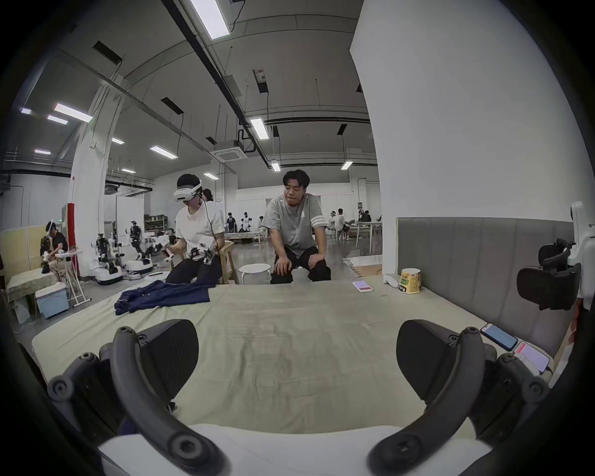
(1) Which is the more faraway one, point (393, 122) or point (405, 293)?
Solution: point (393, 122)
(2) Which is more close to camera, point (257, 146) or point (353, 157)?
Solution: point (257, 146)
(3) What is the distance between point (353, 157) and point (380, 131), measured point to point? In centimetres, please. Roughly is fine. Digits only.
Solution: 777
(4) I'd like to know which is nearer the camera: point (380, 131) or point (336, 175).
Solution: point (380, 131)
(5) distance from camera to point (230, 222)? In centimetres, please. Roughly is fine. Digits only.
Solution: 812
